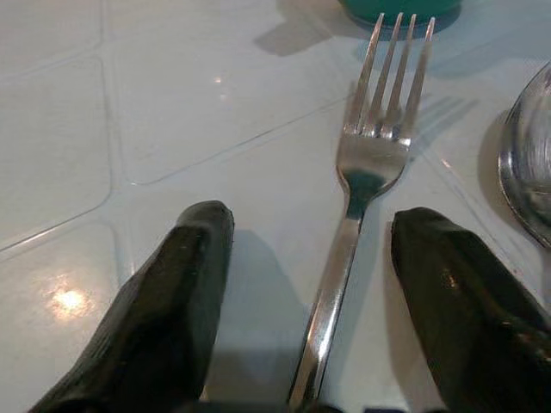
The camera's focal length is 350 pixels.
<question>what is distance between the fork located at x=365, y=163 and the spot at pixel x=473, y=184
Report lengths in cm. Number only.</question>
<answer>3.4</answer>
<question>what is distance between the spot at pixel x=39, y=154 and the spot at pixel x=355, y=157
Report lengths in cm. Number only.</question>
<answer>12.0</answer>
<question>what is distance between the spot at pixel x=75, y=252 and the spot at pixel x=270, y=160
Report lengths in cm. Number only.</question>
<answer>6.9</answer>
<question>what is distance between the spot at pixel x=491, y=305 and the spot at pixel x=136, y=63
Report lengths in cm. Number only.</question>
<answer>17.1</answer>
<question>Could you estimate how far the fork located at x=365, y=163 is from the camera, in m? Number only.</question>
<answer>0.116</answer>
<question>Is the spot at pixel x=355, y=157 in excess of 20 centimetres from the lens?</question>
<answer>No</answer>
